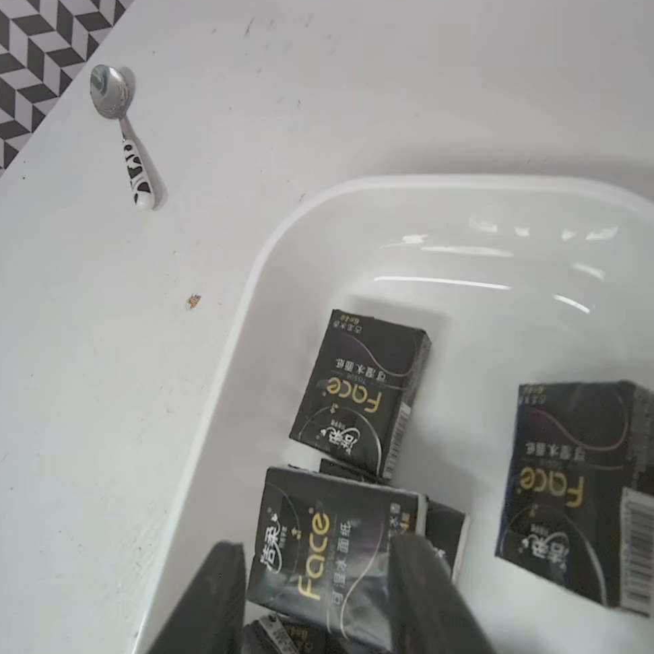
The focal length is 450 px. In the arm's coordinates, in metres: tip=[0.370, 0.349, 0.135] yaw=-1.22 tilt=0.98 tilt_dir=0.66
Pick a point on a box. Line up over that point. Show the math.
Box: at (580, 510)
Where the gripper would land: (369, 541)
Error right in the image: about 0.064 m
Error up in the image: about 0.009 m
Image right, in the arm's axes = (cos(yaw), sin(yaw)) = (cos(-1.22), sin(-1.22)) = (0.344, -0.939)
Image up, in the arm's axes = (-sin(yaw), cos(yaw)) = (0.939, 0.344)
Move = error right * image right + error up * image up = 0.064 * (0.344, -0.939) + 0.009 * (0.939, 0.344) = (0.030, -0.057) m
Goal = tip + move = (0.370, 0.349) + (0.030, -0.057) = (0.400, 0.292) m
Length of the move = sqrt(0.030^2 + (-0.057)^2) = 0.064 m
Lined up already (within 0.02 m)? 0.064 >= 0.02, so no
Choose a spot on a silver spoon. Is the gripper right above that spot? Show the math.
Silver spoon: at (109, 87)
Where the gripper would land: (369, 541)
Error right in the image: about -0.220 m
Error up in the image: about 0.335 m
Image right, in the arm's axes = (cos(yaw), sin(yaw)) = (cos(-1.22), sin(-1.22)) = (0.344, -0.939)
Image up, in the arm's axes = (-sin(yaw), cos(yaw)) = (0.939, 0.344)
Move = error right * image right + error up * image up = -0.220 * (0.344, -0.939) + 0.335 * (0.939, 0.344) = (0.239, 0.322) m
Goal = tip + move = (0.370, 0.349) + (0.239, 0.322) = (0.609, 0.671) m
Length of the move = sqrt(0.239^2 + 0.322^2) = 0.401 m
Lined up (within 0.02 m)? 0.401 >= 0.02, so no
